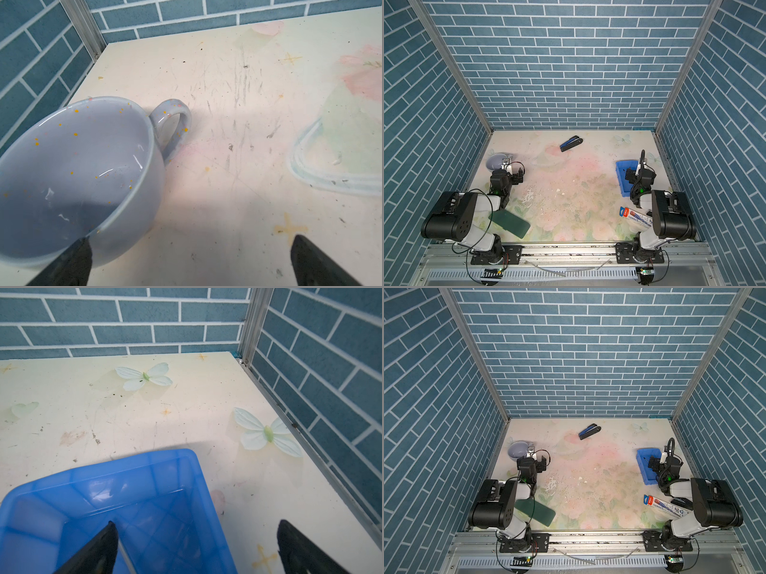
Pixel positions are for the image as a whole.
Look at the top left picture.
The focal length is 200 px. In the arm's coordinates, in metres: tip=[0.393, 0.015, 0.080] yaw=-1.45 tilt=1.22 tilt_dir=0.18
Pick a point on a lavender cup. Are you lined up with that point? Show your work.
Lavender cup: pixel (49, 174)
Spot straight below the gripper: (205, 268)
Gap right in the picture ~ -0.114 m
Gap up in the picture ~ 0.054 m
Picture right, in the arm's axes = (cos(yaw), sin(yaw)) = (cos(-1.45), sin(-1.45)) = (0.121, -0.993)
Picture up, in the arm's axes = (-sin(yaw), cos(yaw)) = (0.993, 0.121)
Move = gap right * picture right + gap up * picture up = -0.114 * (0.121, -0.993) + 0.054 * (0.993, 0.121) = (0.040, 0.120) m
New position = tip + move = (0.393, 0.015) + (0.040, 0.120) = (0.433, 0.135) m
Distance to move = sqrt(0.040**2 + 0.120**2) = 0.126 m
Lined up (within 0.02 m)? 0.126 >= 0.02, so no
